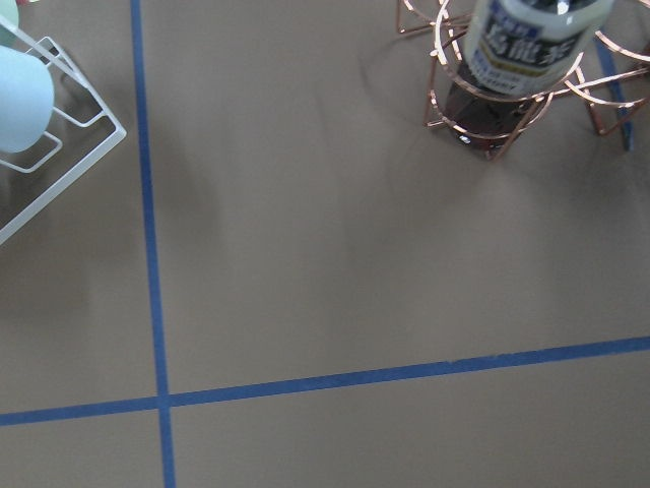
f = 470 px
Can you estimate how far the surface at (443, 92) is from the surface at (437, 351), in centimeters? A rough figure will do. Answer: 21
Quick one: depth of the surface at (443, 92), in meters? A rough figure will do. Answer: 0.39
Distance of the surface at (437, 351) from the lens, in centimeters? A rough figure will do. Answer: 36
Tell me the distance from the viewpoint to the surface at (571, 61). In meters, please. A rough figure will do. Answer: 0.25
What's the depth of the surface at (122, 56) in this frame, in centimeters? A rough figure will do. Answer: 44
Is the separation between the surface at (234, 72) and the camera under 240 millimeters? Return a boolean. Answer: false
